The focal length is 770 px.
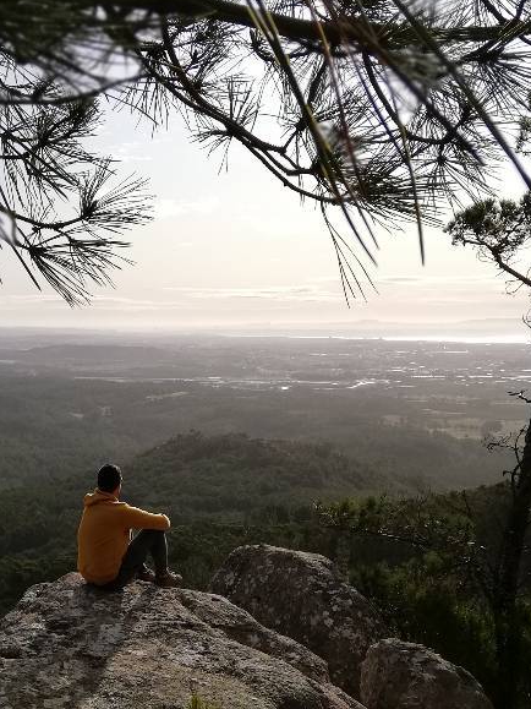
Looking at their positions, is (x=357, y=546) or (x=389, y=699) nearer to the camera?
(x=389, y=699)

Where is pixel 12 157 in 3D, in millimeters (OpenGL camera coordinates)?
(-987, 757, -2983)

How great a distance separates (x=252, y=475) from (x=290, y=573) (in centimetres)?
6148

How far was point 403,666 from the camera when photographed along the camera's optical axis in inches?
230

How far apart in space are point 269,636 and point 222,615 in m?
0.41

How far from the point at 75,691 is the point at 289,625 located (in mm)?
3442

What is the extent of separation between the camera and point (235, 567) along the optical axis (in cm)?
787

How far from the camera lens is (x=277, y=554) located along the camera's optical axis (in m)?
7.72

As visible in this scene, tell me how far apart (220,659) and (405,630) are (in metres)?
3.87

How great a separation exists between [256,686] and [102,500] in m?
1.83

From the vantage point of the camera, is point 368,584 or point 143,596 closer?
point 143,596

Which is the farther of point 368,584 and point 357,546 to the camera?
point 357,546

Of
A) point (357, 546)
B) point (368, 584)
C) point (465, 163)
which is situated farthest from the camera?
point (357, 546)

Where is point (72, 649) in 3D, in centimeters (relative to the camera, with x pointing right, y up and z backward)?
(-117, -180, -445)

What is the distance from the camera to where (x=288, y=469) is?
71660mm

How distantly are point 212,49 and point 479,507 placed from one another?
20316 millimetres

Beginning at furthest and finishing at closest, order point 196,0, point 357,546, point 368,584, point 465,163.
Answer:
point 357,546 > point 368,584 > point 465,163 > point 196,0

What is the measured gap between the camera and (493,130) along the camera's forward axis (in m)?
1.40

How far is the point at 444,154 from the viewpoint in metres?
2.82

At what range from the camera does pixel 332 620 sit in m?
7.06

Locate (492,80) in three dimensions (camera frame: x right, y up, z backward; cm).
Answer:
(79, 95, -295)

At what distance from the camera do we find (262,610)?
7.32 meters

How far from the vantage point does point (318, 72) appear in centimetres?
286
